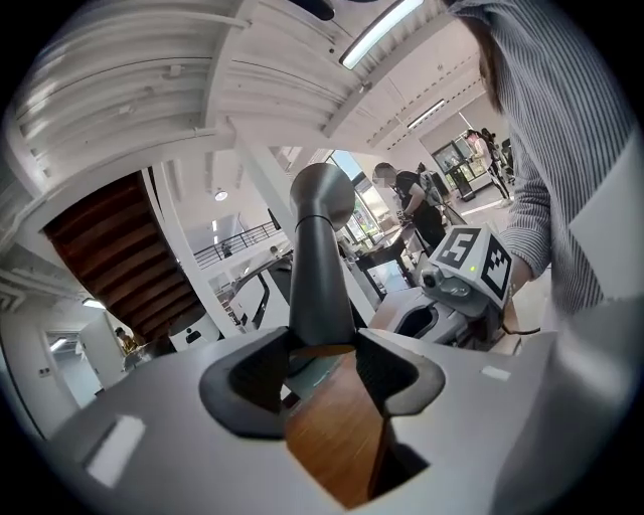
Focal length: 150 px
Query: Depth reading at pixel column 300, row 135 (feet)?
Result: 6 ft
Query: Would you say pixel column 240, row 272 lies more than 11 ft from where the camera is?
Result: yep
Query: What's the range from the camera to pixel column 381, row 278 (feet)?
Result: 6 ft
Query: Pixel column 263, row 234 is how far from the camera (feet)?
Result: 23 ft
